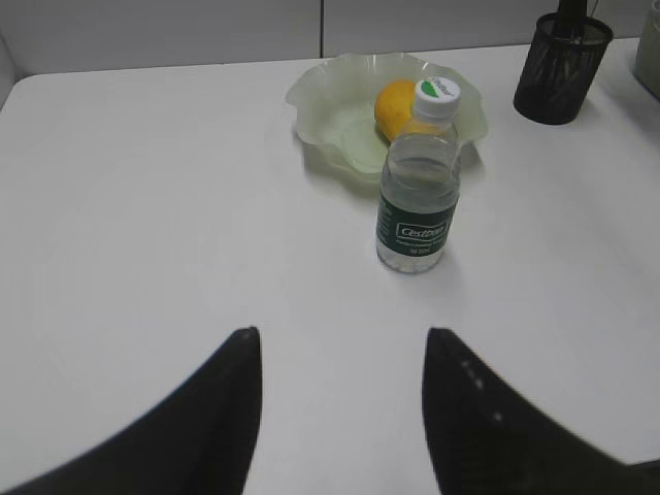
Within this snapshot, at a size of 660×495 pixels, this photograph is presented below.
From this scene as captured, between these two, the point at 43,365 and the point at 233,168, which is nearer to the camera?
the point at 43,365

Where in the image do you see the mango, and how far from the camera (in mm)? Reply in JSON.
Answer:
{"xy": [392, 102], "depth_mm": 542}

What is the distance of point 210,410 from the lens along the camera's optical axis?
0.082 meters

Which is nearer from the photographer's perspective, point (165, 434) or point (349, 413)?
point (165, 434)

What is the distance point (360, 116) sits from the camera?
1.987 feet

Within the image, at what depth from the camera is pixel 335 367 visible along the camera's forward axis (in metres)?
0.383

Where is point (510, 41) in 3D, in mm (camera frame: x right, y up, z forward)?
(264, 273, 745)

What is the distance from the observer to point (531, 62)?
0.587 metres

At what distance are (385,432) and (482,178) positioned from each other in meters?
0.293

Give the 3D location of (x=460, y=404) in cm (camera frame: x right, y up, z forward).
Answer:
(2.3, -3.1, 9.0)

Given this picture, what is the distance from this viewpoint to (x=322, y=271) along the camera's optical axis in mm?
447

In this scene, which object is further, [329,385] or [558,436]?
[329,385]

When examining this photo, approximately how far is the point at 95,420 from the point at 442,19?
62.9 cm

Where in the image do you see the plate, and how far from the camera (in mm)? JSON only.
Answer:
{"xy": [321, 102], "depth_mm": 578}

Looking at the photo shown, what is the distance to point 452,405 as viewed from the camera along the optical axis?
9.5 centimetres

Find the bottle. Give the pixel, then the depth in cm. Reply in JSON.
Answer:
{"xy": [417, 206], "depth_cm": 38.7}

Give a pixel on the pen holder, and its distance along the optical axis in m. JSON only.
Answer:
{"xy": [557, 73], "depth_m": 0.567}

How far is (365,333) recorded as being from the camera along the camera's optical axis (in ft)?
1.328

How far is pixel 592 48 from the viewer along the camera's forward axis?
0.542 metres

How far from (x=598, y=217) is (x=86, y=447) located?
0.479 m

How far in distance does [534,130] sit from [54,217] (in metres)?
0.523
